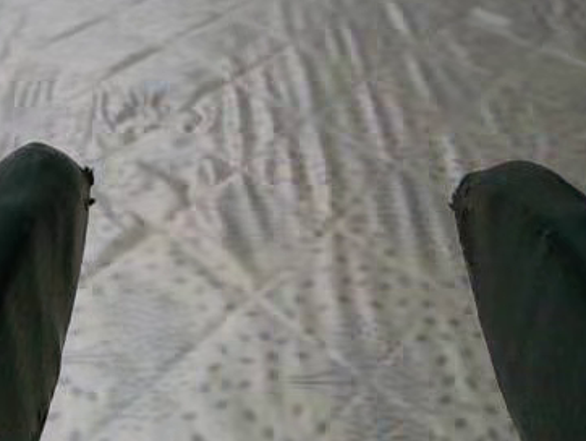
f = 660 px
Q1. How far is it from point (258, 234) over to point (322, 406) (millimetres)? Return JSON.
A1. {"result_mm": 142}

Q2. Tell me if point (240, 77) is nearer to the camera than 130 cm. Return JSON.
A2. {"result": true}

